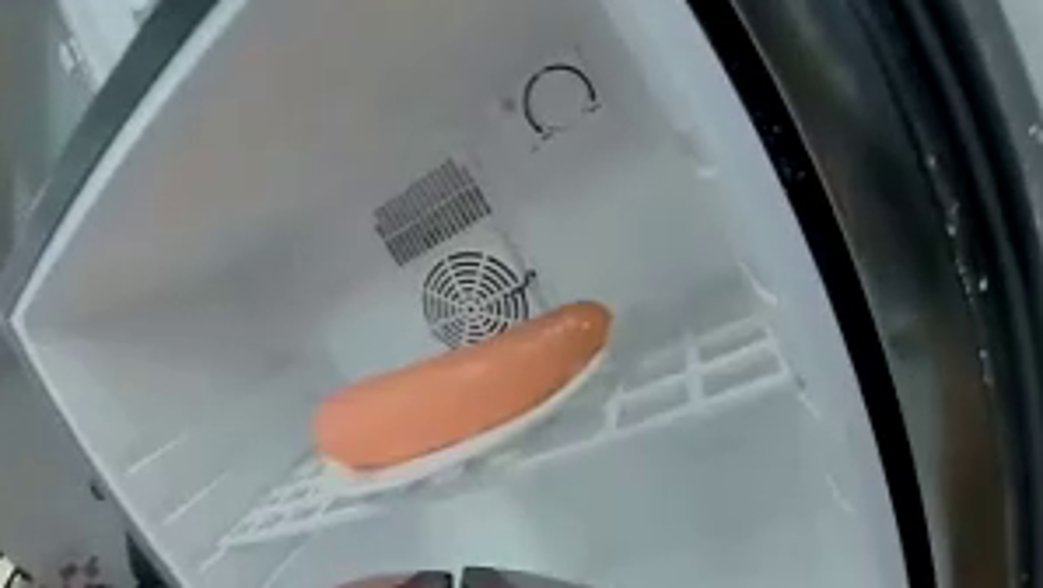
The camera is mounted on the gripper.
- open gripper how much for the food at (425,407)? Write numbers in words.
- Four centimetres.
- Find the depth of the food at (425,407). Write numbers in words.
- Twenty-five centimetres.
